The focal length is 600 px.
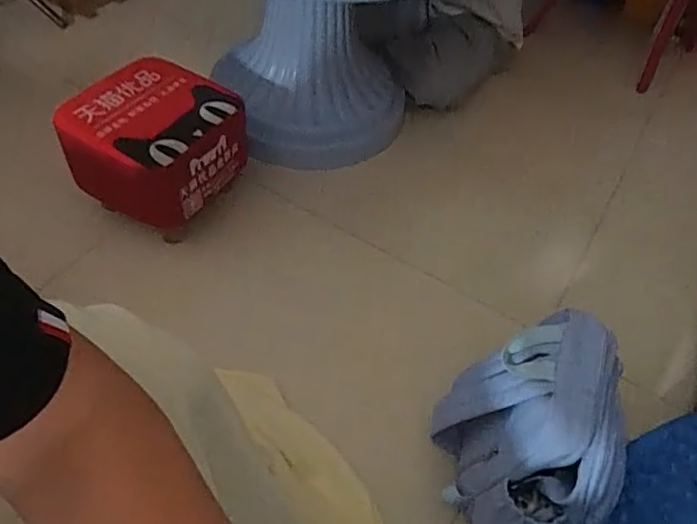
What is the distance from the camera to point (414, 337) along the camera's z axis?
119.3cm

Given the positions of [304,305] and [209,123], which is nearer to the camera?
[209,123]

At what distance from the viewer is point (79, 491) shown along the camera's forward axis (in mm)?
300

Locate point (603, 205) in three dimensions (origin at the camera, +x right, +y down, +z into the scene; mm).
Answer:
(672, -150, 1558)

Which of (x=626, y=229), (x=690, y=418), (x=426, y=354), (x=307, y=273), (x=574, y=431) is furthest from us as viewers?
(x=626, y=229)

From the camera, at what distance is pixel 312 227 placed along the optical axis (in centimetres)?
128.4

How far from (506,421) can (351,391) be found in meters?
0.53

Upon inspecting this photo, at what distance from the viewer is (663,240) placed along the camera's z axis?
1.56 m

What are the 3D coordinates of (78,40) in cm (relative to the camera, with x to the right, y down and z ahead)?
(-77.7, -63.7, 171.1)

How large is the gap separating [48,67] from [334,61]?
103.6 cm

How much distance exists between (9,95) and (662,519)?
76.95 inches

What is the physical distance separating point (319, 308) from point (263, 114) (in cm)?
44.1

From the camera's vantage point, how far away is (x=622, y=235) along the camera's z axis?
5.202 ft

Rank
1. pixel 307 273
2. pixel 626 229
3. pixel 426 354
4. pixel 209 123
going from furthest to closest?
1. pixel 626 229
2. pixel 307 273
3. pixel 426 354
4. pixel 209 123

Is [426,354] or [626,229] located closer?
[426,354]

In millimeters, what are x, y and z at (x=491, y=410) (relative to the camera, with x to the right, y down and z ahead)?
(191, 198, 801)

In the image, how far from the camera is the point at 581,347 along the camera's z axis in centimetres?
73.4

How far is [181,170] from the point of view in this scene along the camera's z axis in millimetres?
1021

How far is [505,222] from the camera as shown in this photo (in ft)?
5.53

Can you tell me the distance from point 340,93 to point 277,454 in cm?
74.1

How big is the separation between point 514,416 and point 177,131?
71.7 cm

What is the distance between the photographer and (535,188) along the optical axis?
1578 millimetres
